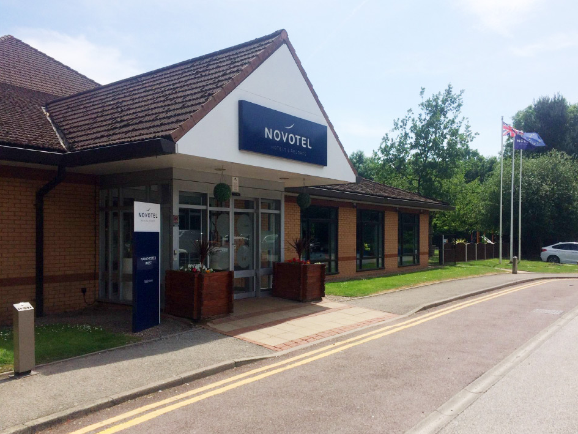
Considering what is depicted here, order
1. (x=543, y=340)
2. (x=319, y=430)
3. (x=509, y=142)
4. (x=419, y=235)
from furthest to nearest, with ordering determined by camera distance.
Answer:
(x=509, y=142)
(x=419, y=235)
(x=543, y=340)
(x=319, y=430)

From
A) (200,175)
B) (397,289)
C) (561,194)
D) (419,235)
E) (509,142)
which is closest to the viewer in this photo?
(200,175)

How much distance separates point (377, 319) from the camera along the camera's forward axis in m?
10.2

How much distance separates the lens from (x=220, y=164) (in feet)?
31.5

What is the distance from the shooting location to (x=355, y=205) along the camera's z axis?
18.3 metres

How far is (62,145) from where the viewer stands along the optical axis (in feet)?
31.0

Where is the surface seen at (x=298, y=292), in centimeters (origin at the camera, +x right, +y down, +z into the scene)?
(25, 190, 1173)

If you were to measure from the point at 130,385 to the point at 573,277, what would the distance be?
72.4 feet

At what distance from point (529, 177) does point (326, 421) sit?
3690cm

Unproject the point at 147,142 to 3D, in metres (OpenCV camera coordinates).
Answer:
(-2.42, -1.27, 7.94)

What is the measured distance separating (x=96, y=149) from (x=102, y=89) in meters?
4.44

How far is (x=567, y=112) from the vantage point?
48895mm

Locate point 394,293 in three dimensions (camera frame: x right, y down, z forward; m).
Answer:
(3.15, 2.28, 13.84)

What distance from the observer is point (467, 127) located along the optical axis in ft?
118

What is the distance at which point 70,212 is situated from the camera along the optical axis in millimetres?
10200

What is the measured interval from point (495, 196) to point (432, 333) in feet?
105

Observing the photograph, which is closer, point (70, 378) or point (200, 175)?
point (70, 378)

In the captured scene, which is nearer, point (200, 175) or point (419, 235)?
point (200, 175)

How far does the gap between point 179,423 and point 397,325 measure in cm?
596

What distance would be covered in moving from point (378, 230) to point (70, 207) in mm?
13081

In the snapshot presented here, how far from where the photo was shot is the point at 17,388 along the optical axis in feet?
17.7

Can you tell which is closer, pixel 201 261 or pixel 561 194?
pixel 201 261

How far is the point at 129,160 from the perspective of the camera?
8678 millimetres
